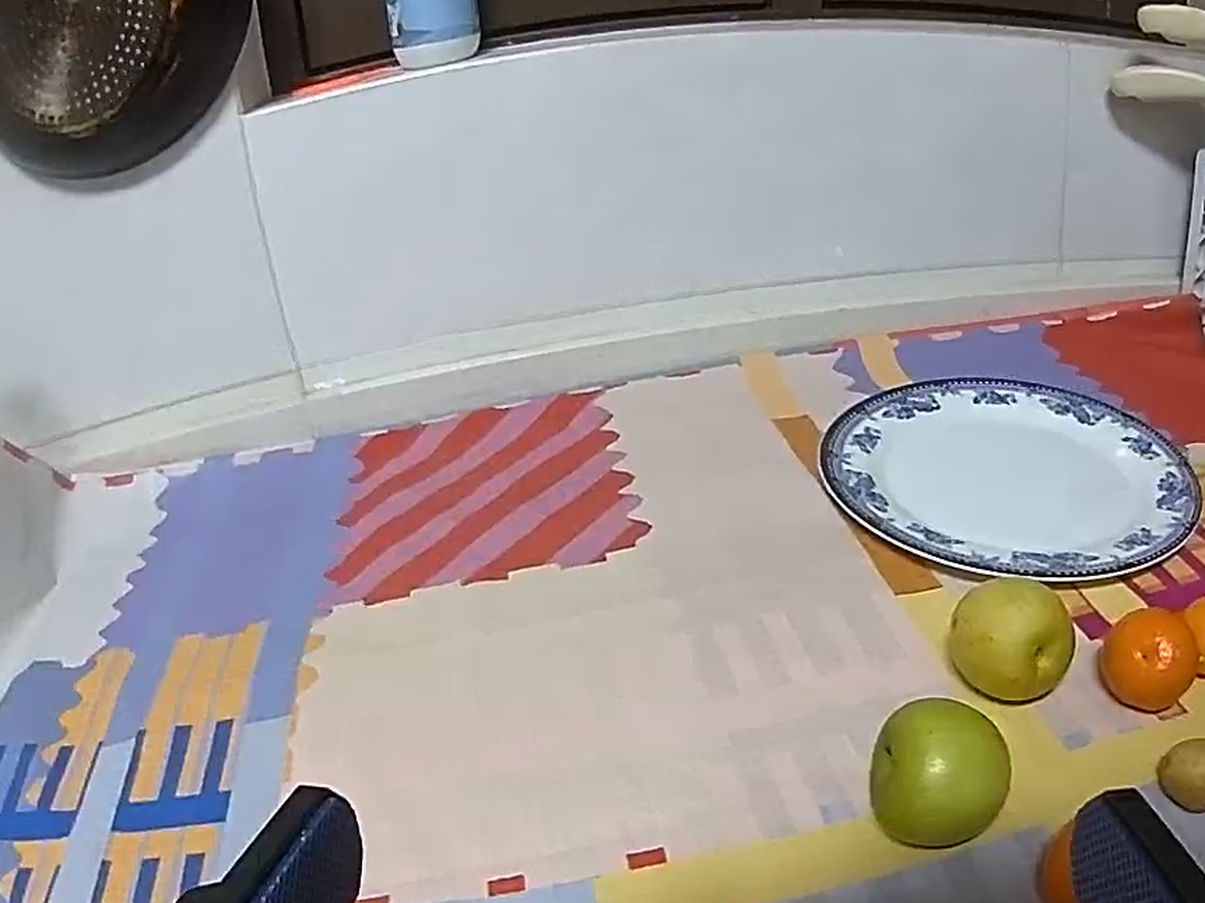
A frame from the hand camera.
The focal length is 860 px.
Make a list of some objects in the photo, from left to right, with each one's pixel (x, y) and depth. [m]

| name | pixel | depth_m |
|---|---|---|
| green apple | [940, 770] | 0.259 |
| blue and white plate | [997, 477] | 0.473 |
| green apple | [1011, 640] | 0.311 |
| orange fruit | [1148, 660] | 0.304 |

